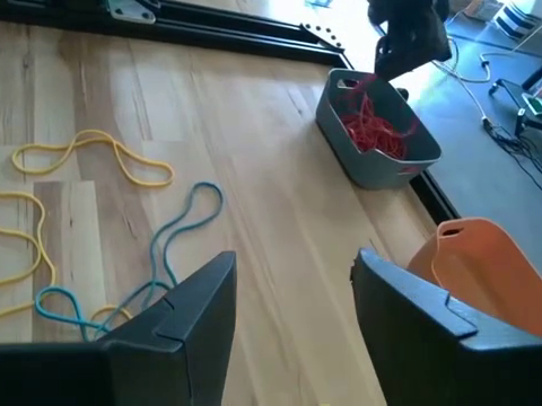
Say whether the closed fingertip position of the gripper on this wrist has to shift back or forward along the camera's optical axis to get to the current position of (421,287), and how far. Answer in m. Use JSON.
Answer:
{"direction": "back", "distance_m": 0.030}

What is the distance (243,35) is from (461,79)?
10.719 ft

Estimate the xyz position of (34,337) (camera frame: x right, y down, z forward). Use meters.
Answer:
(-0.146, 0.083, 0.221)

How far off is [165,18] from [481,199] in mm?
2164

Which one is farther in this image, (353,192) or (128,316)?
(353,192)

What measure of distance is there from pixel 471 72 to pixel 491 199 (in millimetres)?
1695

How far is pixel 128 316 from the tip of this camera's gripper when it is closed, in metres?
0.185

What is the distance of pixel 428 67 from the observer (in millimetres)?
3083

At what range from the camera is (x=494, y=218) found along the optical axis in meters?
2.070

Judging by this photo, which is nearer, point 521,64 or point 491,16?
point 521,64

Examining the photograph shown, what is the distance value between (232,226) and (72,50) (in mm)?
267

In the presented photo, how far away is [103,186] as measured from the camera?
0.303 meters

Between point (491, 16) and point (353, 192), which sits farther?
point (491, 16)

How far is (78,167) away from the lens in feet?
1.002

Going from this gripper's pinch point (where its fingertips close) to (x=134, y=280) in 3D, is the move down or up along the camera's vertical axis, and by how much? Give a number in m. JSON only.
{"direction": "down", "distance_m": 0.038}

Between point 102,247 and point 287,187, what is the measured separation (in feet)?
0.615

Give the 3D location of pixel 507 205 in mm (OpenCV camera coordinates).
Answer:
(1410, 17, 2193)

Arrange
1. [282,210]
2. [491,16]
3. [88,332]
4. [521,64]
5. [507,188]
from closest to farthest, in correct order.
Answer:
[88,332] < [282,210] < [507,188] < [521,64] < [491,16]

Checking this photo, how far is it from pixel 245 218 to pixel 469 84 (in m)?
3.473

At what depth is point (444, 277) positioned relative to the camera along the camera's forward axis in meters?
0.377

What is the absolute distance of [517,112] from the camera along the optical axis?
3025 mm

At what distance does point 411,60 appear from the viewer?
0.304 meters

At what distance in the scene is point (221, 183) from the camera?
35.2 centimetres

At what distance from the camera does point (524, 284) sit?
13.90 inches

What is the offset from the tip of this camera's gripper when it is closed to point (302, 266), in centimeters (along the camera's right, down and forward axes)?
(1.9, 3.8, 21.8)

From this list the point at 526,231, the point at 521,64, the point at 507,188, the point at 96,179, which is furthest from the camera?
the point at 521,64

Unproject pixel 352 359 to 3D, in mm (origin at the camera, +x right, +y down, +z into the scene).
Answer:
(65, 125, 292)
